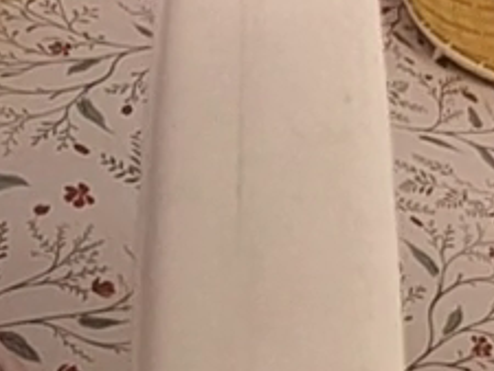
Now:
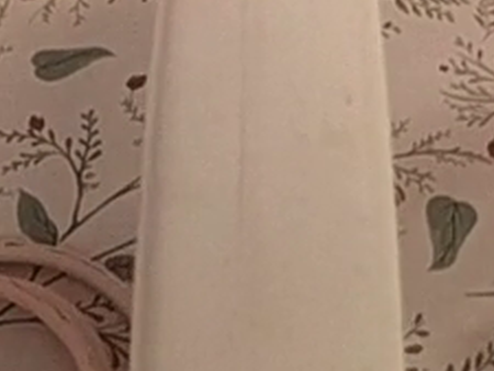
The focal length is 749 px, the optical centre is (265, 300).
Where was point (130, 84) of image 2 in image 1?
[36, 210]
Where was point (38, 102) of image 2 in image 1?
out of view
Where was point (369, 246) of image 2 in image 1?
moved
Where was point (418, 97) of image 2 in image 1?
hidden
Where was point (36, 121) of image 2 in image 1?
out of view
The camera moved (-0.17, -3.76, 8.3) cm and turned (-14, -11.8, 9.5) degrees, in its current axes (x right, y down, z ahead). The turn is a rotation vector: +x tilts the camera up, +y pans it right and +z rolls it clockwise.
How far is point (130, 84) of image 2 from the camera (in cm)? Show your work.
Same point in image 1: (36, 210)
Lens distortion: too large to triangulate
Depth by eye ≈ 27.7 cm
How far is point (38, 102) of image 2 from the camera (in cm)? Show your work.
Same point in image 1: out of view, so can't triangulate
Depth by eye ≈ 26.9 cm
